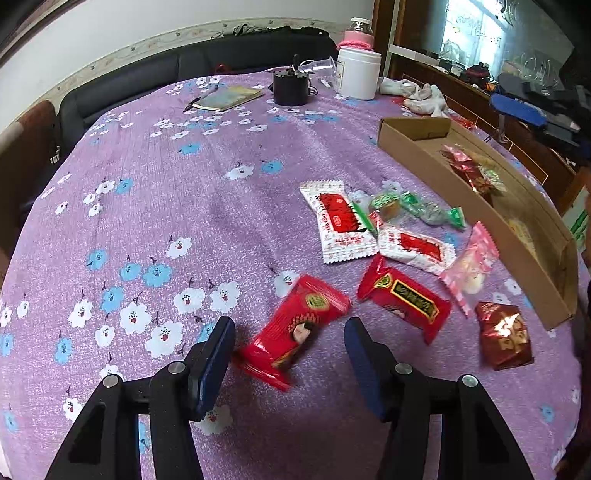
[request] How far from the camera would you say point (340, 122) is (inches)? Round it.
[reply] Depth: 12 in.
[request] how far point (162, 105) from point (288, 404)
I need it in inches. Round it.
[reply] They're about 21 in apart.
[request] How distant is point (451, 298) from point (340, 122) (inches)? Round it.
[reply] Best guess: 10 in.
[request] In this image, is point (139, 89) over 75 in away from the camera?
[reply] No.
[request] Depth-wise, point (162, 105) or point (288, 404): which comes first?
[reply] Point (288, 404) is closer.
[request] Compute the depth of point (286, 273) in camera coordinates. I need it in inches. Round it.
[reply] That's 6 in.
[request] What's the depth to point (179, 235) (inches)? Round it.
[reply] 7 in.
